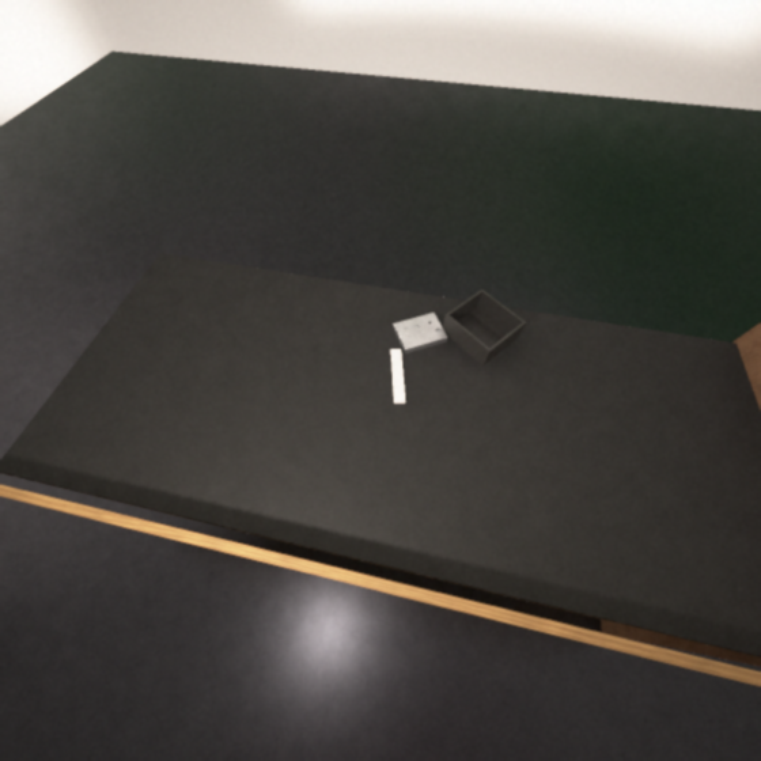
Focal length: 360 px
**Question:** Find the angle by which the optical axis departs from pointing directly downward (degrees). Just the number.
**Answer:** 30

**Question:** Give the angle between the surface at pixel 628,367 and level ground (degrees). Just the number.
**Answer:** 0

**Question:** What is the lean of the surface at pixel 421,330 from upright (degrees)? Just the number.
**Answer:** 88

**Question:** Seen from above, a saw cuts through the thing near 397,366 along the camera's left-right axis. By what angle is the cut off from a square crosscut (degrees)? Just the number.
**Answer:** 2

